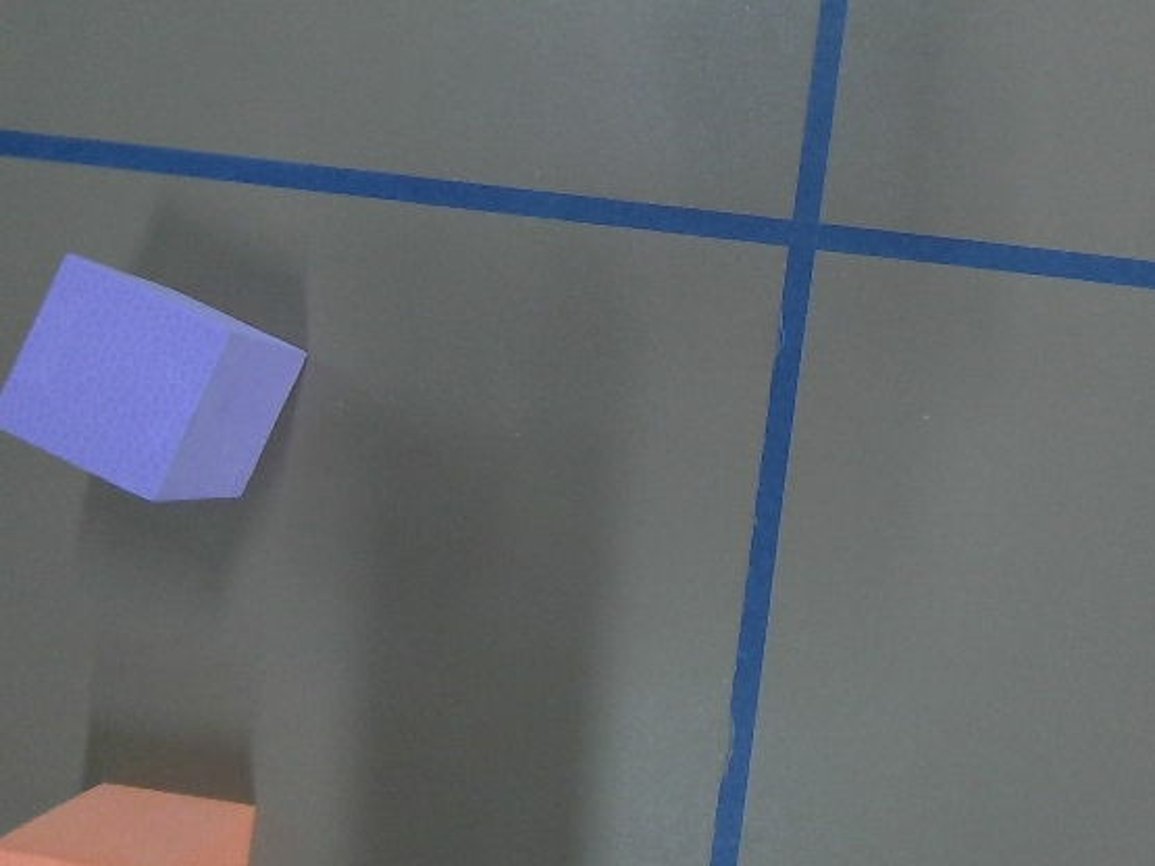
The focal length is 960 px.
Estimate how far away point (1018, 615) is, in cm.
36.0
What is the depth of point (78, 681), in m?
0.369
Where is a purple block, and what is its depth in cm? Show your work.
Position in the image: (136, 381)
Edge pixels: (105, 477), (189, 298)
Size in pixels = √((189 − 105)² + (477 − 298)²) = 198 px
Real size ≈ 6.3 cm
Distance = focal length × real size ÷ size in pixels = 960 × 6.3 ÷ 198 = 30.5 cm
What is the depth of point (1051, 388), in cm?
36.1
